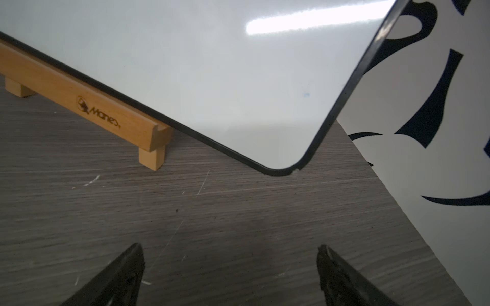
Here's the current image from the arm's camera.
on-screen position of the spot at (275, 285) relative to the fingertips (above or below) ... below
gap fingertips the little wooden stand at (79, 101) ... 15.2cm
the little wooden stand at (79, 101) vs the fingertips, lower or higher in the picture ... higher
